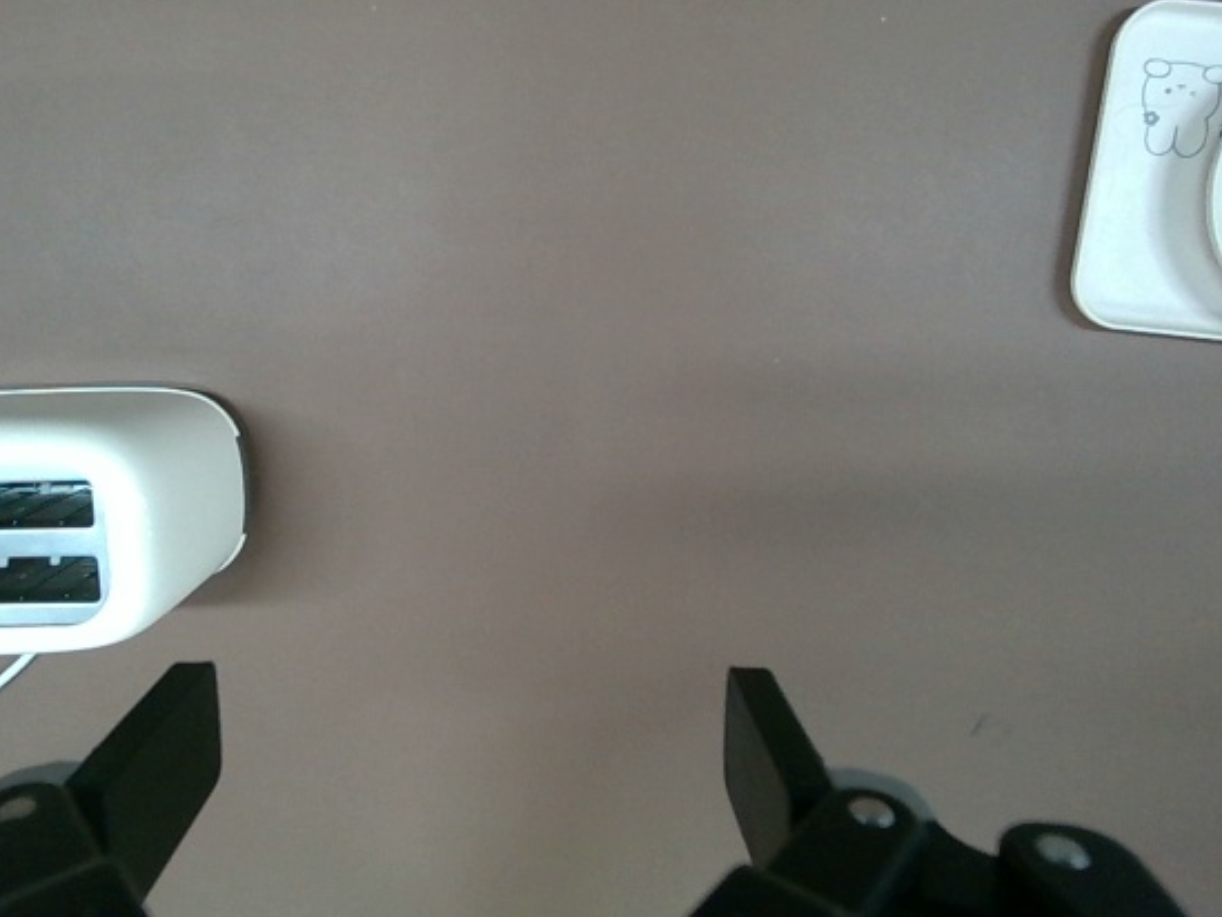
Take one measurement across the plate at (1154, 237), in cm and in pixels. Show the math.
Actual size: about 22.2 cm
Edge pixels: (1151, 3), (1151, 332)
Apparent size = 332 - 3 = 329 px
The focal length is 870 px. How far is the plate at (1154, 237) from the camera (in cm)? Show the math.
Depth = focal length * actual size / apparent size = 870 * 22.2 / 329 = 58.7 cm
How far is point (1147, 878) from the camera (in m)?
0.094
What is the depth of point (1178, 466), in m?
0.615
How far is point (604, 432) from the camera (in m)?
0.613
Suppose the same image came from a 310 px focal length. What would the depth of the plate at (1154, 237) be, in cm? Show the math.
Depth = focal length * actual size / apparent size = 310 * 22.2 / 329 = 20.9 cm
